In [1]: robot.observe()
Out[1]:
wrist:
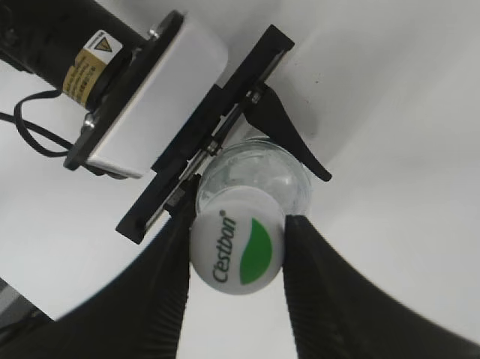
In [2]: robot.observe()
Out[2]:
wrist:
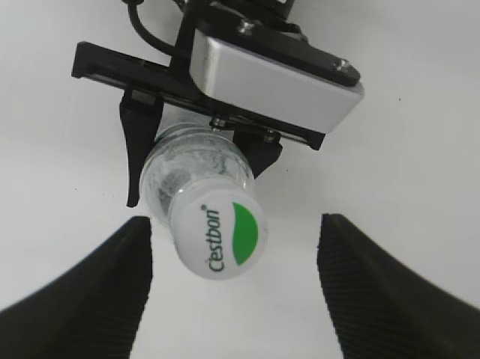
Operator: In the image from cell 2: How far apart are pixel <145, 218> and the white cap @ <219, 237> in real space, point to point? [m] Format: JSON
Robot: {"estimate_m": 0.024}
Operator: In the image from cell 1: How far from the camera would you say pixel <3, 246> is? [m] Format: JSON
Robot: {"estimate_m": 0.319}
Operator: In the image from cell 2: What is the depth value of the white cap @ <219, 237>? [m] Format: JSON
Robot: {"estimate_m": 0.111}
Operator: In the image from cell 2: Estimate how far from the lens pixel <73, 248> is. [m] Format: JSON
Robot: {"estimate_m": 0.277}
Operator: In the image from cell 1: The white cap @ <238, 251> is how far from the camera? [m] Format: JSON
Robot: {"estimate_m": 0.102}
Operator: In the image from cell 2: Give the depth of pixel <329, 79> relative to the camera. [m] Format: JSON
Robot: {"estimate_m": 0.141}
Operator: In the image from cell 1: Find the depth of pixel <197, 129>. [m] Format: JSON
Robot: {"estimate_m": 0.187}
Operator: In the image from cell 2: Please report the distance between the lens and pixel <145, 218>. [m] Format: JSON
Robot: {"estimate_m": 0.116}
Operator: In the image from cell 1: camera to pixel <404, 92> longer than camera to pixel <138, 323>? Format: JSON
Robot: {"estimate": true}
